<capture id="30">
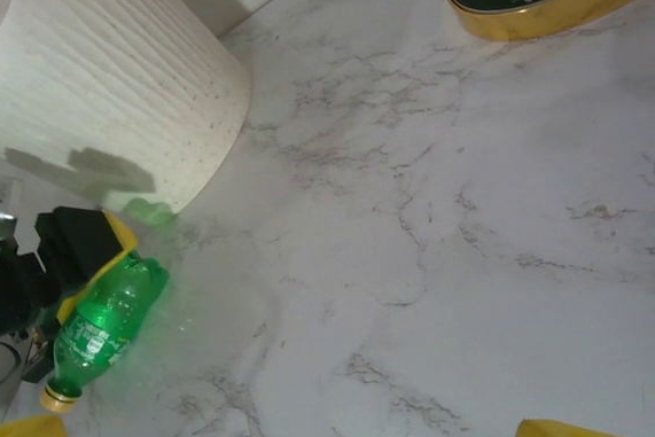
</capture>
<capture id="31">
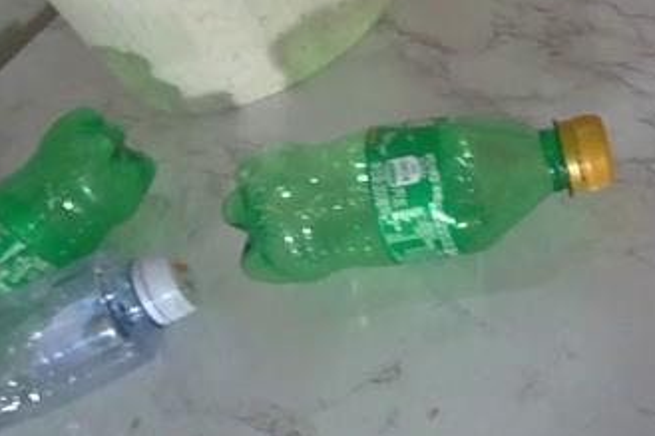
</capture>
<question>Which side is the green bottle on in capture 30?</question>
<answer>left</answer>
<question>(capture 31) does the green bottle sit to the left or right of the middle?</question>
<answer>right</answer>
